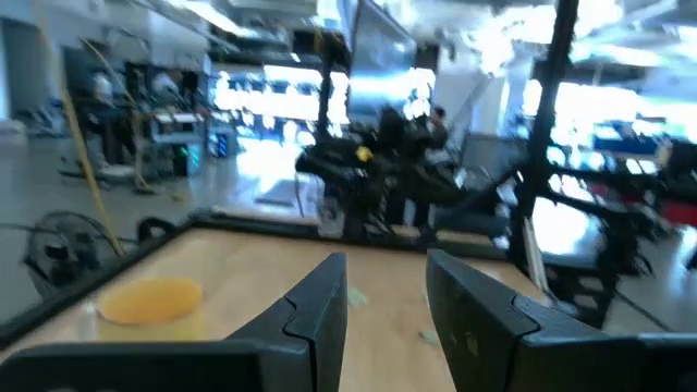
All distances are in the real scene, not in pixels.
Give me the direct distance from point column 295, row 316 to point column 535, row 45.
467.9 centimeters
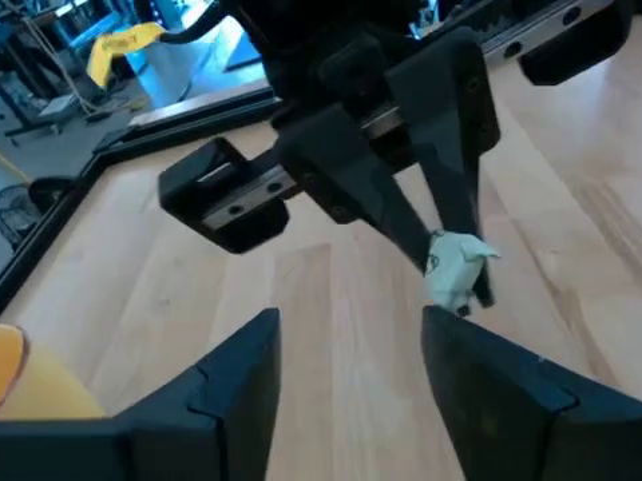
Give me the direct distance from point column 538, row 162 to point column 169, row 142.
48.0 centimeters
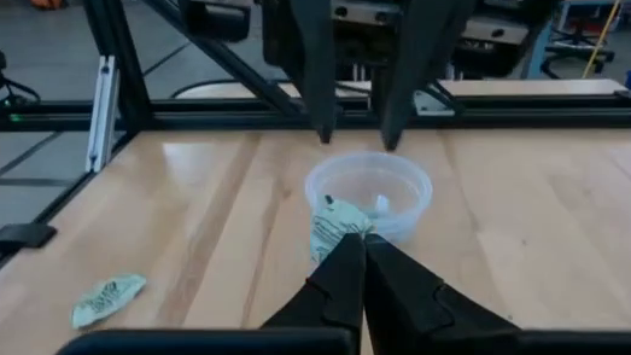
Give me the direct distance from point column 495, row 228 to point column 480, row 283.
7.3 centimeters
